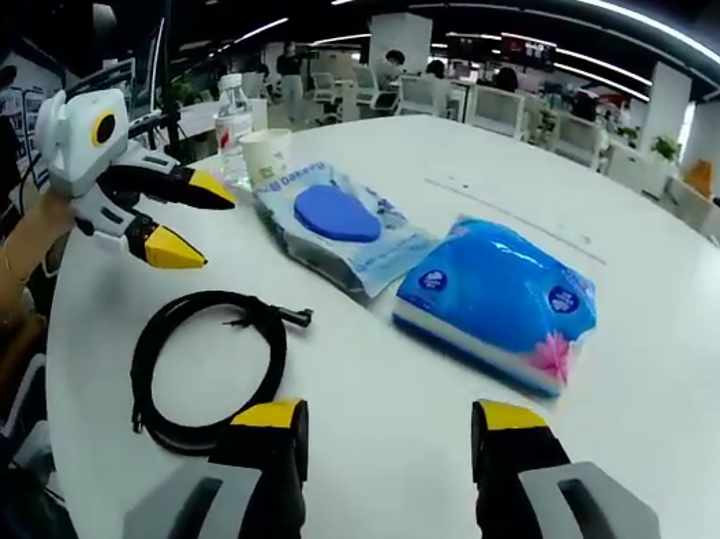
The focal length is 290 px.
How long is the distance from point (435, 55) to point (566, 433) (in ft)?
16.71

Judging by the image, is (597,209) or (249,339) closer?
(249,339)

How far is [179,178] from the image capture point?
0.21 m

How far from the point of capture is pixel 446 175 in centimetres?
45.1

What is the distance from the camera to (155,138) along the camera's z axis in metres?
1.15

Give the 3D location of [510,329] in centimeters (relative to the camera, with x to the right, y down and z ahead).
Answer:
(8.7, 3.5, 15.0)

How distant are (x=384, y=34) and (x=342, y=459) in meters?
5.47

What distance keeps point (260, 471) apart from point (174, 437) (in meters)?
0.11

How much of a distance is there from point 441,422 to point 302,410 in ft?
0.30

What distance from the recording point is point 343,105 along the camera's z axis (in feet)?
11.14

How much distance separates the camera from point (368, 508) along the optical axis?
4.27 inches

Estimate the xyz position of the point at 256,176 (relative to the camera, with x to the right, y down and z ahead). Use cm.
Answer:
(-14.0, -12.3, 35.5)

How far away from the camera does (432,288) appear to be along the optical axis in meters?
0.18

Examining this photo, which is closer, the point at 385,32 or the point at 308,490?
the point at 308,490

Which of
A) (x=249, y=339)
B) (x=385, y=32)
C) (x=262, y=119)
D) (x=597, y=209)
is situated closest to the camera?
(x=249, y=339)

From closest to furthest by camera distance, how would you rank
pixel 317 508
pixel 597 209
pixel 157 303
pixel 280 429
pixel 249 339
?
pixel 280 429
pixel 317 508
pixel 249 339
pixel 157 303
pixel 597 209

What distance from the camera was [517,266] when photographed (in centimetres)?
15.6

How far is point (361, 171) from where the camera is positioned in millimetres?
462

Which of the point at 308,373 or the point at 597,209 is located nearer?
the point at 308,373

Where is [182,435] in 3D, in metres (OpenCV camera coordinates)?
(-0.105, 0.095, 0.124)

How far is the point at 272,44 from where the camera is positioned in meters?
3.77

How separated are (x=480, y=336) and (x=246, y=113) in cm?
41.1

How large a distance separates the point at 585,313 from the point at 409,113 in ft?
10.38
